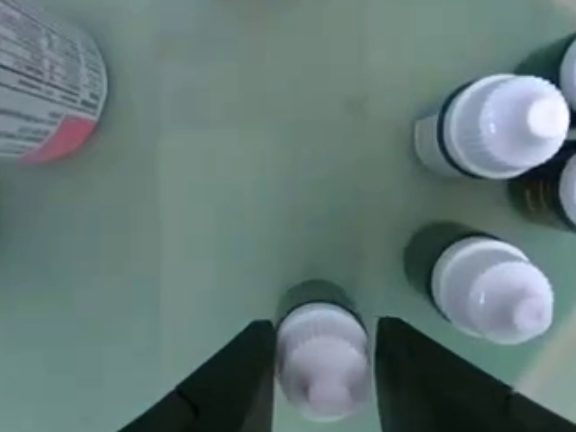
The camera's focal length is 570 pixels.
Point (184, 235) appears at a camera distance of 13.3 cm.
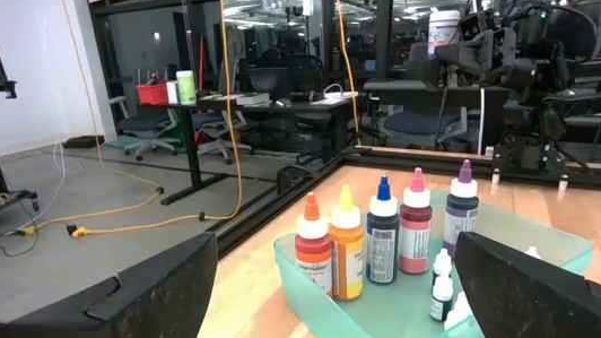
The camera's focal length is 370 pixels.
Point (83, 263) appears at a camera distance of 197.0 cm.
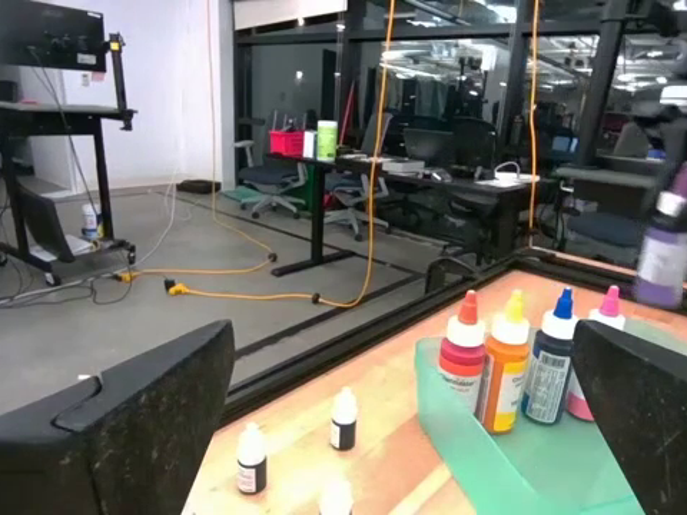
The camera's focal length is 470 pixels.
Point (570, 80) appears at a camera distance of 297.5 cm.
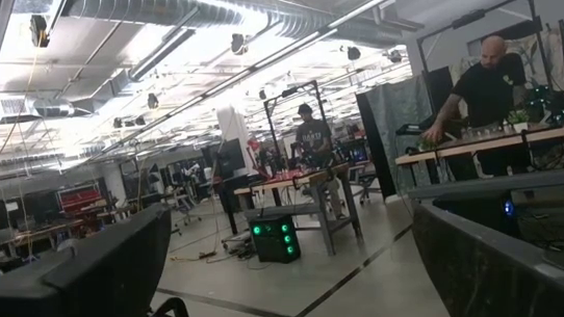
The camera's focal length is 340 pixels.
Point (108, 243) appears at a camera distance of 7.1 cm.
